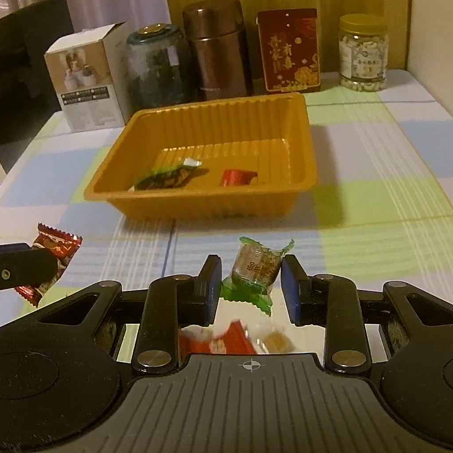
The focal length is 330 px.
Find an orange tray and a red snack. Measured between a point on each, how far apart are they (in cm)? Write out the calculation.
Orange tray: at (263, 135), depth ≈ 51.0 cm
Red snack: at (243, 175), depth ≈ 41.4 cm
Gap in the image plane ≈ 7.0 cm
Depth gap = 51.0 − 41.4 = 9.6 cm
Straight-line distance = √(gap in the image plane² + depth gap²) = √(7.0² + 9.6²) = 11.9 cm
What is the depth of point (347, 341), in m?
0.063
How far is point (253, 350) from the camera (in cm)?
26.4
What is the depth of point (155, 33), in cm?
54.6
